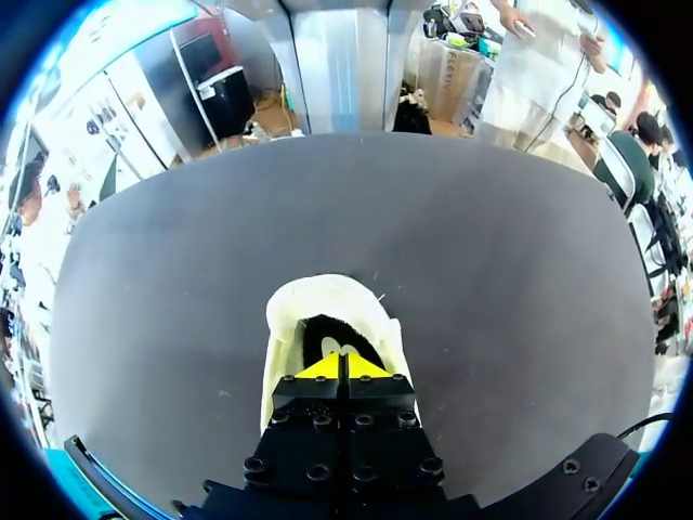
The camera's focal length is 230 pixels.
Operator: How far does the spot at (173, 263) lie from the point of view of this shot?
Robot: 9.1 inches
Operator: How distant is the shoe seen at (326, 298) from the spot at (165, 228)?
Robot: 11.8 inches
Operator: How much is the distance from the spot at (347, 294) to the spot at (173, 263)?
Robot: 9.7 inches
